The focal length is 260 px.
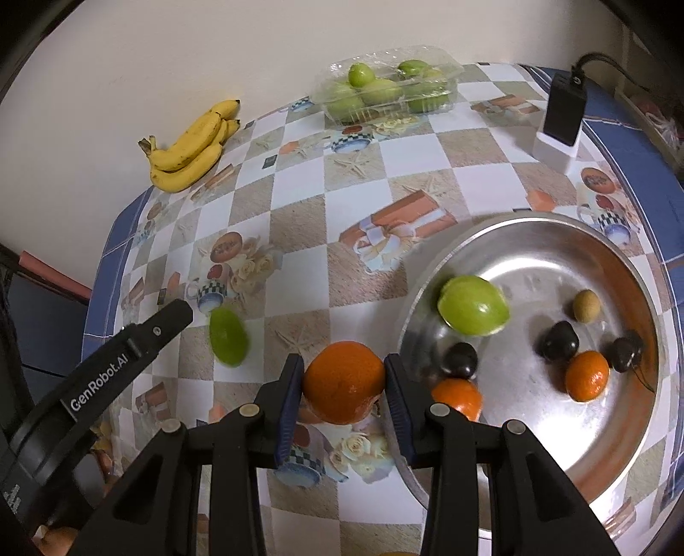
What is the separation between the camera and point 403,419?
0.08 metres

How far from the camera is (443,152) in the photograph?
232 mm

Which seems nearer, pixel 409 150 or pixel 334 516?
pixel 334 516

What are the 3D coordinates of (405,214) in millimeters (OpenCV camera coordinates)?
(58, -72, 225)

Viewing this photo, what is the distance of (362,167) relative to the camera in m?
0.26

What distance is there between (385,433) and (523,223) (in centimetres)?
18.7

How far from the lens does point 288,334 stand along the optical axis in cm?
22.9

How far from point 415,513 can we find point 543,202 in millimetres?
289

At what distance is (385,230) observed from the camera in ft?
0.74

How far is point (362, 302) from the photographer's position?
214mm

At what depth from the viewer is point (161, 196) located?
436 millimetres

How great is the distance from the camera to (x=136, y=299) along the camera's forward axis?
0.35 meters

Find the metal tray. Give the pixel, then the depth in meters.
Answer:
(535, 240), 0.160 meters

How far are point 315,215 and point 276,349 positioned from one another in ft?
0.45

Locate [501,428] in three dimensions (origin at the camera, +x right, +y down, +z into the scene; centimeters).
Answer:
(5.3, 4.5, 6.7)

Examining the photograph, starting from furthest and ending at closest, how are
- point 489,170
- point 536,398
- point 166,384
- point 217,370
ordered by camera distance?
point 166,384 > point 217,370 > point 489,170 > point 536,398

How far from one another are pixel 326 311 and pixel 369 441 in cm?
11.3

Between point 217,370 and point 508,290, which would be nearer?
point 508,290
